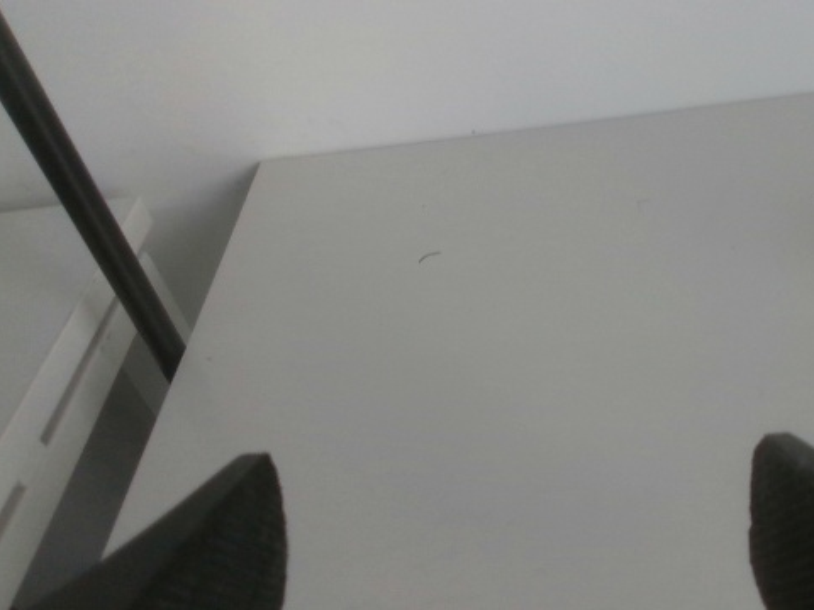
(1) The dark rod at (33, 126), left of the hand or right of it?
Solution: Left!
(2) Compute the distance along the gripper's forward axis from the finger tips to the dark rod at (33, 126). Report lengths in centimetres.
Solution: It's 28.3 centimetres.
